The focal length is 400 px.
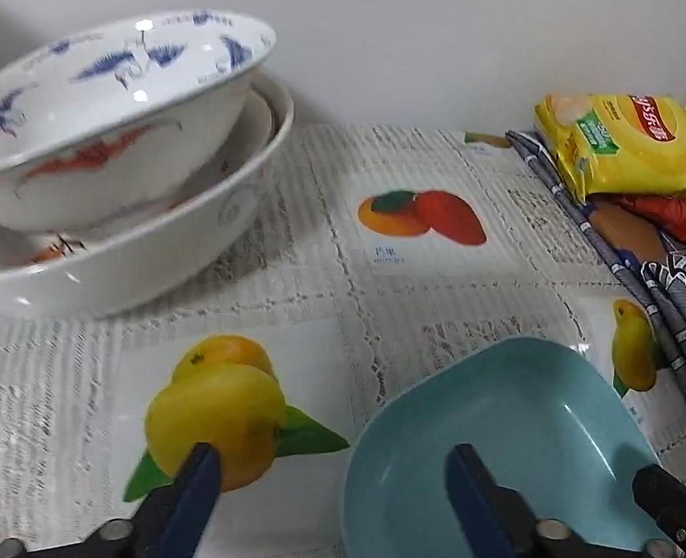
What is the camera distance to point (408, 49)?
0.286 meters

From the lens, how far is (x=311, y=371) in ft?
0.531

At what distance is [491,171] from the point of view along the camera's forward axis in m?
0.301

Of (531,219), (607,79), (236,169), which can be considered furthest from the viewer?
(607,79)

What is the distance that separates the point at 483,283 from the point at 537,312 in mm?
35

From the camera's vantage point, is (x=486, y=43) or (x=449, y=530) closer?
(x=449, y=530)

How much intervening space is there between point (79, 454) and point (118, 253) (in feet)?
0.275

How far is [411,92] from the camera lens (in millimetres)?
317

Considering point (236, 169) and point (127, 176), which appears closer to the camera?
point (127, 176)

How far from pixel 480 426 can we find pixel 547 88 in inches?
13.89

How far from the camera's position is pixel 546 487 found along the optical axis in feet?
0.453

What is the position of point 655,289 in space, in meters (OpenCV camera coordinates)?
(0.213, -0.004, 0.213)

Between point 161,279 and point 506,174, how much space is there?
0.272 m

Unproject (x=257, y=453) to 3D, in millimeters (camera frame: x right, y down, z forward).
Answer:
(-32, 63, 135)

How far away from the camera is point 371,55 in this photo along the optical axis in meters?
0.283

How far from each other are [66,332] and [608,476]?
10.51 inches

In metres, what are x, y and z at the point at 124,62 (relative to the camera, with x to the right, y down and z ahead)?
(-0.136, -0.147, 0.203)

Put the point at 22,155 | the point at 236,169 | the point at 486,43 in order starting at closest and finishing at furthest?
the point at 22,155
the point at 236,169
the point at 486,43

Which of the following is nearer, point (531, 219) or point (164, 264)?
point (164, 264)

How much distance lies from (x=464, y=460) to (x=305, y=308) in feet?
0.353

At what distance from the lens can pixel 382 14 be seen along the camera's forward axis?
0.258 metres

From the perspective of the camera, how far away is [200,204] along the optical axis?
125 mm

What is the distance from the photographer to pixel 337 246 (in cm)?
21.3
